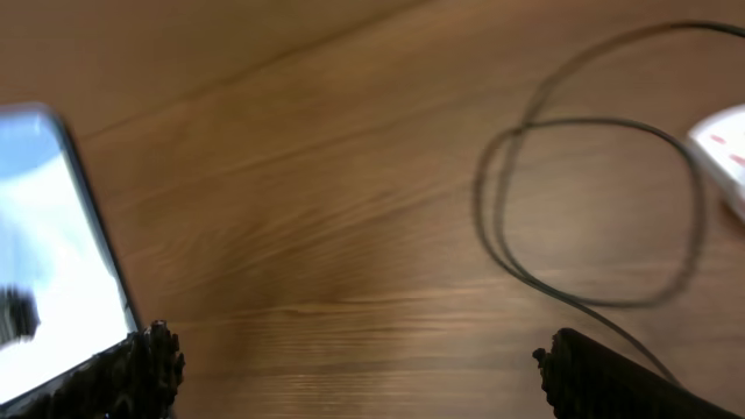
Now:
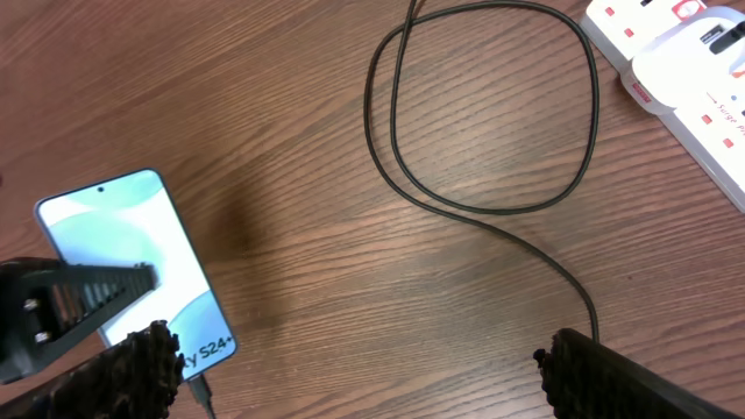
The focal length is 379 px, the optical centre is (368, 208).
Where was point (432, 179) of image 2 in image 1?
[531, 262]
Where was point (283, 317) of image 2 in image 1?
[368, 365]
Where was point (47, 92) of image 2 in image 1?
[209, 140]
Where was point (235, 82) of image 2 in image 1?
[364, 153]
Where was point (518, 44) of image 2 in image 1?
[624, 157]
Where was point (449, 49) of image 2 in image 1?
[559, 153]
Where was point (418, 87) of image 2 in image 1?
[524, 181]
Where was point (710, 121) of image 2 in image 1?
out of view
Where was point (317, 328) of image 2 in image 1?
[399, 384]
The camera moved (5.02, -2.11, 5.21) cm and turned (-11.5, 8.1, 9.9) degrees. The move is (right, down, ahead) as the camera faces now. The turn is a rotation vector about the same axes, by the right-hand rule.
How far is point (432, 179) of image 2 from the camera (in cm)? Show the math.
Same point in image 1: (531, 262)
Lens distortion: small
Corrected for the turn = (531, 262) rotated by (11.5, -8.1, -9.9) degrees = (471, 162)
Parallax in x = 471 - 432 = 39 px
Pixels from centre = 471 - 368 = 103 px
Depth = (focal length × move right - pixels from centre × move ahead) / parallax = (379 × 5.02 - 103 × 5.21) / 39 = (1902.58 - 536.63) / 39 = 1365.95 / 39 = 35.0 cm
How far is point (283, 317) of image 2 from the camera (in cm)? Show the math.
Same point in image 1: (368, 365)
Lens distortion: small
Corrected for the turn = (368, 365) rotated by (11.5, -8.1, -9.9) degrees = (335, 285)
Parallax in x = 335 - 283 = 52 px
Pixels from centre = 335 - 368 = -33 px
Depth = (focal length × move right - pixels from centre × move ahead) / parallax = (379 × 5.02 - (-33) × 5.21) / 52 = (1902.58 - (-171.93)) / 52 = 2074.51 / 52 = 39.9 cm
